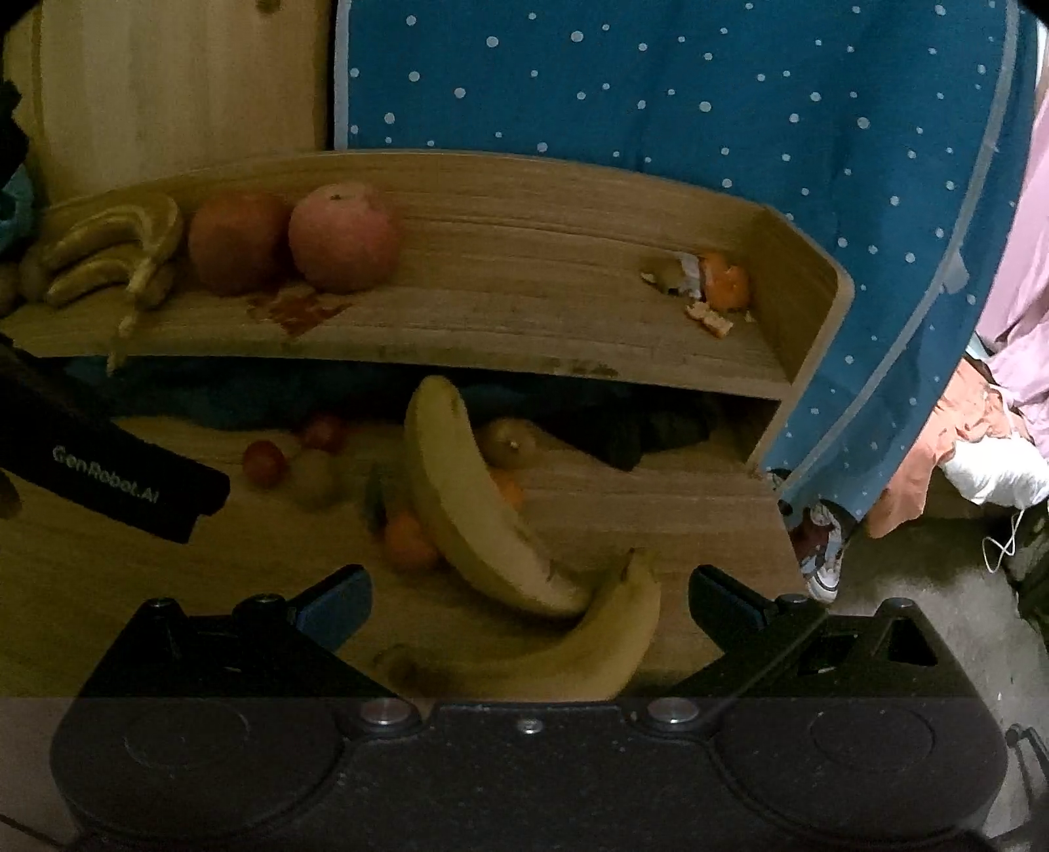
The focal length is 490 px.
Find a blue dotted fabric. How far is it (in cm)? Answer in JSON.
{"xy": [839, 113], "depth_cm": 20.7}
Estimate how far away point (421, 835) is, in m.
0.036
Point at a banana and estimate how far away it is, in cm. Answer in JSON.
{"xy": [471, 525], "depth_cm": 19.2}
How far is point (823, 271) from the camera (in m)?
0.216
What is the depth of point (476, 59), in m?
0.215
